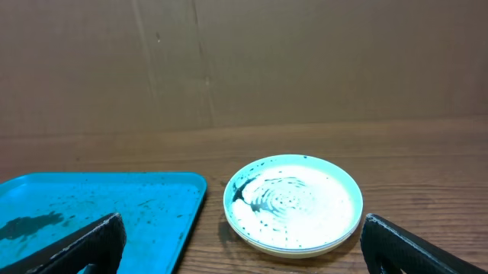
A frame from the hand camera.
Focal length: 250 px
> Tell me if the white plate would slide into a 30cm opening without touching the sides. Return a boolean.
true
